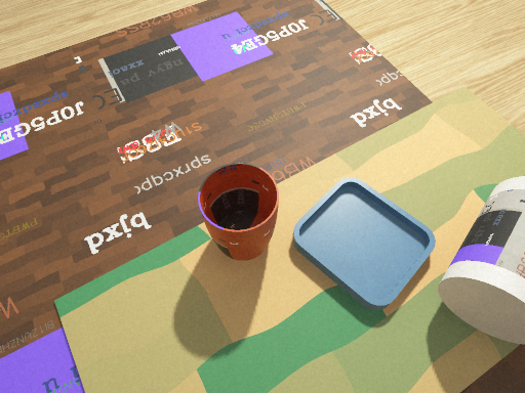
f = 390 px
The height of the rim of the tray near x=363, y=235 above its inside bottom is 9 millimetres.
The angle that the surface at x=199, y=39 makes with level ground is 0 deg.
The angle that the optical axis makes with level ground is 59 deg.
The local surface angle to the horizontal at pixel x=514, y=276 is 8 deg.
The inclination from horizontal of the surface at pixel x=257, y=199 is 84 deg.
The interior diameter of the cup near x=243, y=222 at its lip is 55 millimetres.
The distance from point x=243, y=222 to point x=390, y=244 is 126 millimetres.
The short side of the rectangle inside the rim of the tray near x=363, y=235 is 77 millimetres.
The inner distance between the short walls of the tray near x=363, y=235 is 88 millimetres.
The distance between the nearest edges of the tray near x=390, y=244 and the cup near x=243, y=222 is 17 millimetres.
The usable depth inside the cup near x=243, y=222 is 63 millimetres.
